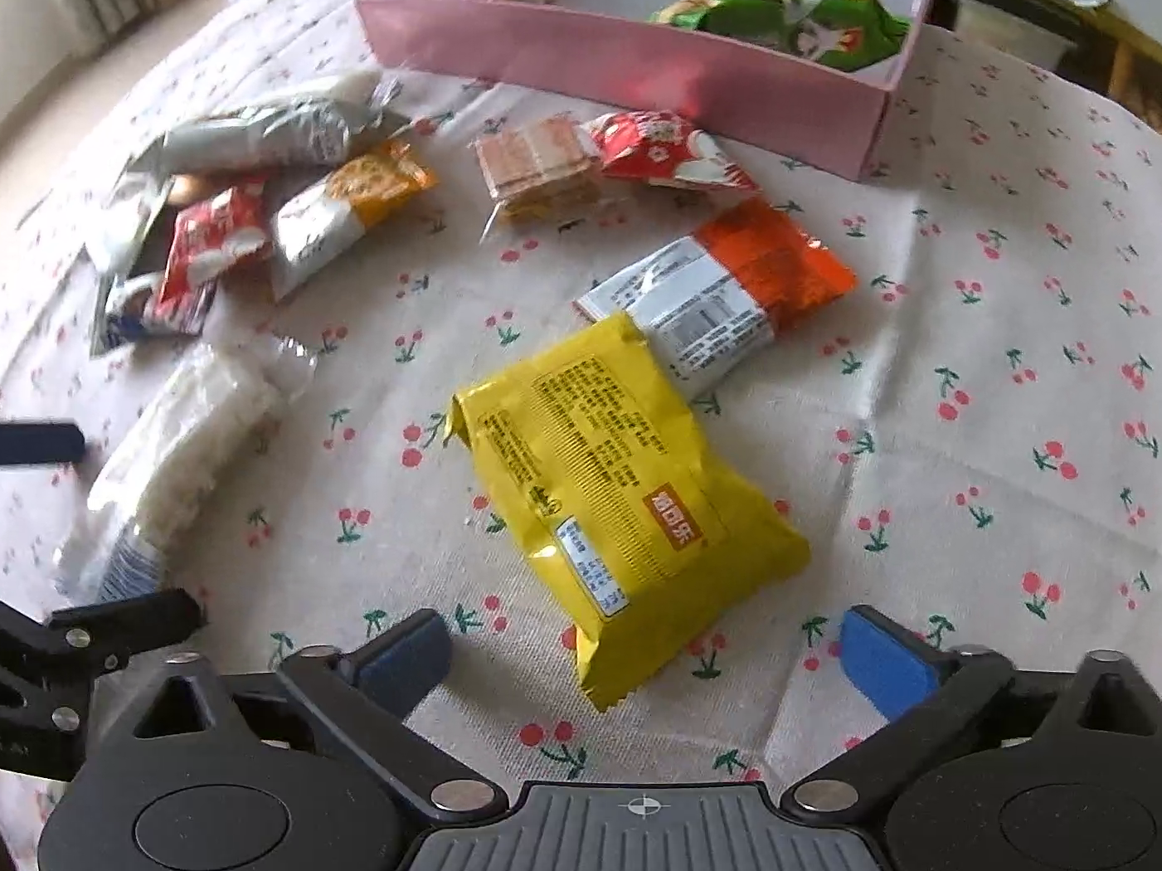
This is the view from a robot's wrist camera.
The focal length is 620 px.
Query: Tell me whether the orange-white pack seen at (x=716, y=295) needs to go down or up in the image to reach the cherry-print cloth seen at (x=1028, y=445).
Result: down
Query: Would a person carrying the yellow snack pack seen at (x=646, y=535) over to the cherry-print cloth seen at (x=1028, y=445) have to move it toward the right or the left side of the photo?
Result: right
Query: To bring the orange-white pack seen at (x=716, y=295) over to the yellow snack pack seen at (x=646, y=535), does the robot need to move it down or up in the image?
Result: down
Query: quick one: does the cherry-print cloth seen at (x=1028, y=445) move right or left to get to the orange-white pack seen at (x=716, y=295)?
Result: left
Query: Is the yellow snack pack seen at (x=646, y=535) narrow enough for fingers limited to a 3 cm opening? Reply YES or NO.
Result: NO
